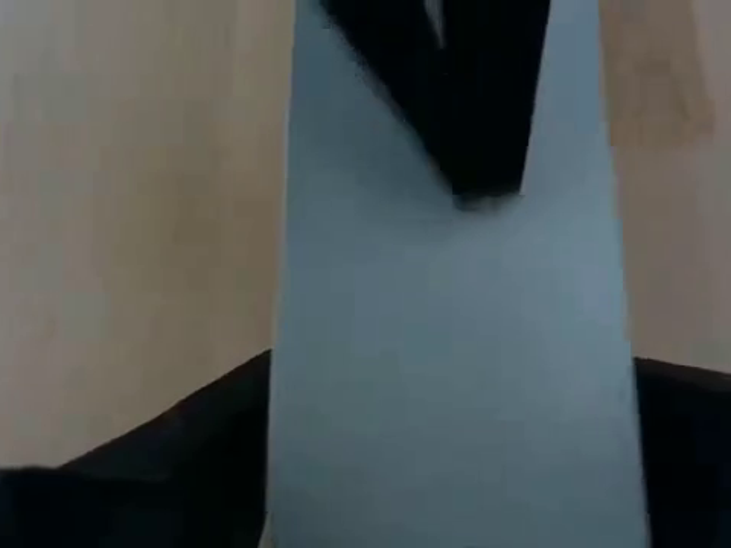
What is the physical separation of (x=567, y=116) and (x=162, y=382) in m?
0.104

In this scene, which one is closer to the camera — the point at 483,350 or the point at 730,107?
the point at 483,350

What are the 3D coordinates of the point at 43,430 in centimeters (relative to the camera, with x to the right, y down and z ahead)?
(-7.6, 3.7, 11.8)

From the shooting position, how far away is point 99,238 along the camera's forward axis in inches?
5.06

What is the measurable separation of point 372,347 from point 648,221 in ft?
0.260

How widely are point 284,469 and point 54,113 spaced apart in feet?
0.400

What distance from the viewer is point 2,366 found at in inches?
4.85

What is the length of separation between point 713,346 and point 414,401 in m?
0.076

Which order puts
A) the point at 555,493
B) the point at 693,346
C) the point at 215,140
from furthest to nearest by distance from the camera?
the point at 215,140 → the point at 693,346 → the point at 555,493

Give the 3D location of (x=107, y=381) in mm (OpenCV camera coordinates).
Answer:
(-62, 26, 119)

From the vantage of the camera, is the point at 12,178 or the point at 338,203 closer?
the point at 338,203

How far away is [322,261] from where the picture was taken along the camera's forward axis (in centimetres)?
8.1

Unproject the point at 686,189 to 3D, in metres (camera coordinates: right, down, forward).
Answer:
(0.078, -0.020, 0.116)

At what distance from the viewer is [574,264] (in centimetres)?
7.9

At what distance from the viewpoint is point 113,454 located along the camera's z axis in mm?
62

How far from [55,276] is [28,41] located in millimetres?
73

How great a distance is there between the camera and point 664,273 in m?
0.112

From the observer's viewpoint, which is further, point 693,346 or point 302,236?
point 693,346

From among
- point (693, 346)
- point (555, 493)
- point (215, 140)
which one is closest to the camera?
point (555, 493)

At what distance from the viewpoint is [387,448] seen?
0.077 meters

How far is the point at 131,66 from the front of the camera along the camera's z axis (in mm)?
140

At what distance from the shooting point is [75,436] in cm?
11.7

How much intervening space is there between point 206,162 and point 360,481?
92mm
